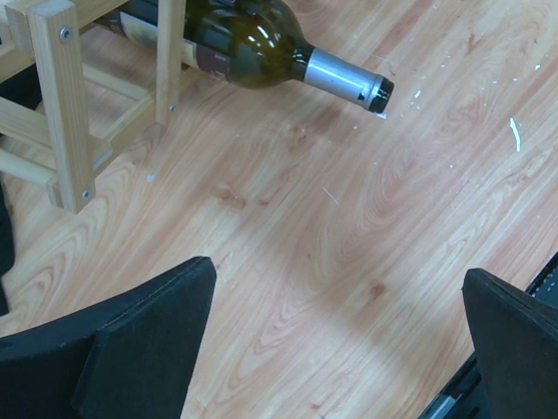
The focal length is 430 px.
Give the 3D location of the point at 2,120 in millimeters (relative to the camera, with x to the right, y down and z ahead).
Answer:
(-165, -53, 286)

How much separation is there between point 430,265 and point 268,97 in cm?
22.9

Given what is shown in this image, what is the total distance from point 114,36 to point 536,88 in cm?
42.0

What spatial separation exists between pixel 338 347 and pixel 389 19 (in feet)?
1.08

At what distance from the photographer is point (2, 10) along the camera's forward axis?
0.20 m

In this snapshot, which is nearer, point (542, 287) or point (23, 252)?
point (542, 287)

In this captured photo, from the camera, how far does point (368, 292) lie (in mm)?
420

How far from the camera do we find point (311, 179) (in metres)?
0.43

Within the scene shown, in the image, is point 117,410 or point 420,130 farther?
point 420,130

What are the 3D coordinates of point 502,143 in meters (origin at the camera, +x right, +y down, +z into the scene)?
(0.224, -0.066, 0.407)

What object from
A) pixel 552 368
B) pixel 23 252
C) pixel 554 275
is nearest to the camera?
pixel 552 368

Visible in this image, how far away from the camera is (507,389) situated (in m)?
0.10

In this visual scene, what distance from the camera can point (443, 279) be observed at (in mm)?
413

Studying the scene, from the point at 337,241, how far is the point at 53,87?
27.7cm

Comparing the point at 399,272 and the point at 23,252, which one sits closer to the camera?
the point at 399,272

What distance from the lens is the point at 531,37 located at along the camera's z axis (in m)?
0.41

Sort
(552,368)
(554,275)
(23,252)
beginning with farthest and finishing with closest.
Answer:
1. (23,252)
2. (554,275)
3. (552,368)

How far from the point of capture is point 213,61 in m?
0.33

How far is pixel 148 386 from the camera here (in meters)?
0.10

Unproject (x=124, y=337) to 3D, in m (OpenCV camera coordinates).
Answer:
(-0.031, 0.026, 0.094)

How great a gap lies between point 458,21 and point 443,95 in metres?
0.08

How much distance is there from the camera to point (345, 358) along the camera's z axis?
42.2 cm

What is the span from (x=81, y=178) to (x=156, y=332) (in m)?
0.19
